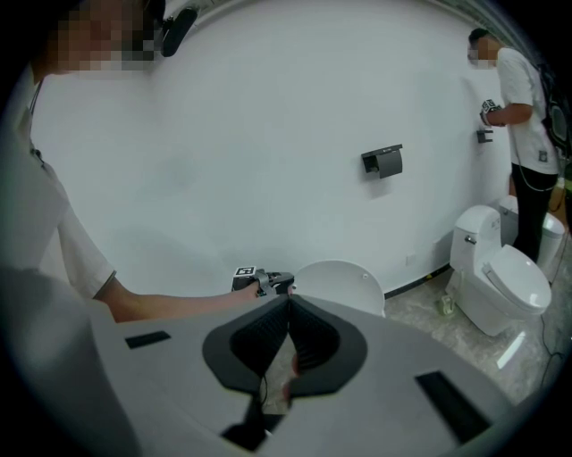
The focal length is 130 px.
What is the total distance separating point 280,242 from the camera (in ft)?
2.596

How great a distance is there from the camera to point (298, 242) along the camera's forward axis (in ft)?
2.555

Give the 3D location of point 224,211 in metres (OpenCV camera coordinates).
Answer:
(-0.374, -0.110, 0.753)

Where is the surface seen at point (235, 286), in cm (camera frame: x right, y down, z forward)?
(-14.8, 16.0, 35.1)

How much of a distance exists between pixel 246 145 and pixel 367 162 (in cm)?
60.6

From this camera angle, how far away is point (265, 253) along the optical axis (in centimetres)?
83.0

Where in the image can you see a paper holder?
(382, 162)

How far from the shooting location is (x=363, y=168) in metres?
0.589

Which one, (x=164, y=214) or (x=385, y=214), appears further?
(x=164, y=214)

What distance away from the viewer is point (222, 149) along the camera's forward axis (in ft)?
2.034

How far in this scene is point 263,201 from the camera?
70.9cm

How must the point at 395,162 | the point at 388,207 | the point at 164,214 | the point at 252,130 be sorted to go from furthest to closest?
the point at 164,214 → the point at 388,207 → the point at 252,130 → the point at 395,162

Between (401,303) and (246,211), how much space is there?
4.321 ft

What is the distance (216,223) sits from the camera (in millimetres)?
790

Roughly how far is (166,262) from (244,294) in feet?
4.065

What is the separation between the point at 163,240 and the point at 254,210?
35.75 inches

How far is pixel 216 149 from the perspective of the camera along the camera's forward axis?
2.039ft

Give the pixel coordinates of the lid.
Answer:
(340,280)

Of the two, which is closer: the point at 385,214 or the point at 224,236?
the point at 385,214
